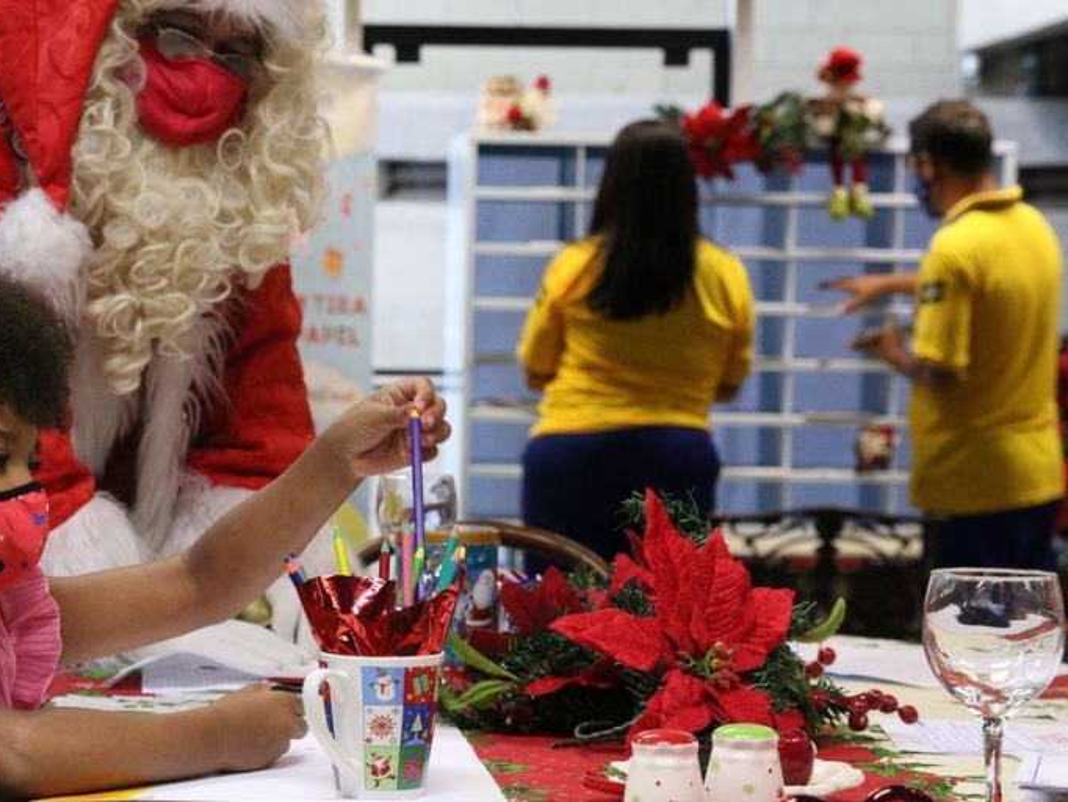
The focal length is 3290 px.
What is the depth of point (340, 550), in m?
2.366
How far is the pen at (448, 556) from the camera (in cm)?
226.8
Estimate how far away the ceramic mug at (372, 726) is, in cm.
217.8
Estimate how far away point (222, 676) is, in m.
2.812
